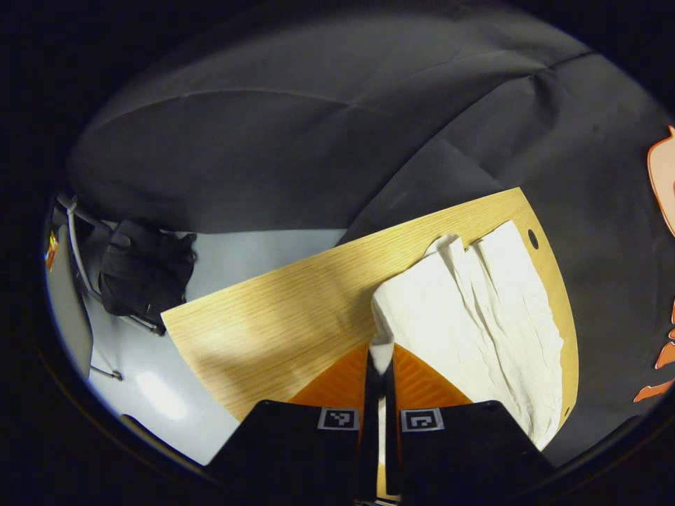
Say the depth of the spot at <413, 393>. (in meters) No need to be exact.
Approximately 0.08 meters.

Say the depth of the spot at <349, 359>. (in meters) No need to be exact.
Approximately 0.11 meters.

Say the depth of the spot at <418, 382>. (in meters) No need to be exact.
Approximately 0.08 meters.

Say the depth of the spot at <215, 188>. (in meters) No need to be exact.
Approximately 0.52 meters.

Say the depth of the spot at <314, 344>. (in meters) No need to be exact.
Approximately 0.15 meters.

